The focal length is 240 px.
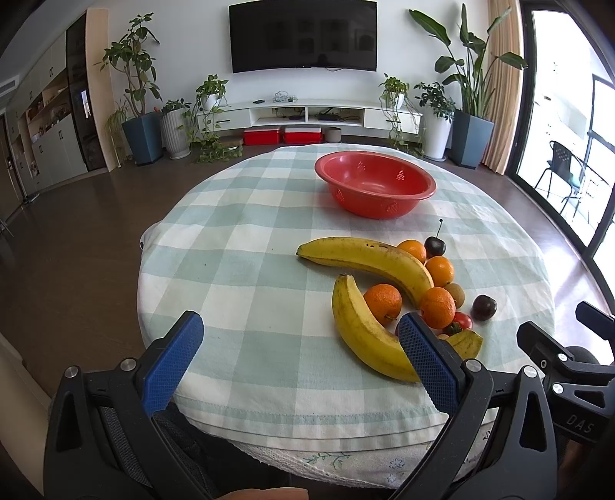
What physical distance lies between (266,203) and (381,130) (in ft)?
7.255

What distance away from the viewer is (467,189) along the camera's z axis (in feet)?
1.453

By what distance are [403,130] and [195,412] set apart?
2219 mm

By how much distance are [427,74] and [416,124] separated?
621 millimetres

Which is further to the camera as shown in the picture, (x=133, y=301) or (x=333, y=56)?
(x=333, y=56)

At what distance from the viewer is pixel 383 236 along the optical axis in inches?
12.48

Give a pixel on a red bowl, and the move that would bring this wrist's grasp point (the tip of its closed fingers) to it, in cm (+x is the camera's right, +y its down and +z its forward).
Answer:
(375, 185), offset (14.4, -15.1, 29.8)

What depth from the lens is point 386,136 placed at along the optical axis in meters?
2.122

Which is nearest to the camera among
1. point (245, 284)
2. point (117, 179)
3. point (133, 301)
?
point (245, 284)

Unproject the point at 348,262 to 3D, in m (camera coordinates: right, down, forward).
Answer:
(0.051, 0.018, 0.246)

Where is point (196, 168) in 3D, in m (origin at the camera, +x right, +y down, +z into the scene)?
(-0.884, -0.661, 1.820)

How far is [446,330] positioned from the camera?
18.1cm

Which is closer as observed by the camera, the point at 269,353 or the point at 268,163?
the point at 269,353

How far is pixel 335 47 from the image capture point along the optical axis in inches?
61.51

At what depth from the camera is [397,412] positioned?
0.466 feet

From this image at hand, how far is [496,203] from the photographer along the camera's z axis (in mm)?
400

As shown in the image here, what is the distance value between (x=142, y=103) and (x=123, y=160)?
33.49 inches

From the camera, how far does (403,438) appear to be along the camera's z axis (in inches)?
4.85

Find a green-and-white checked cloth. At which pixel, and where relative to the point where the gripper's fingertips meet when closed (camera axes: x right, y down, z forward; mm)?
[246, 239], offset (-72, -44, 187)
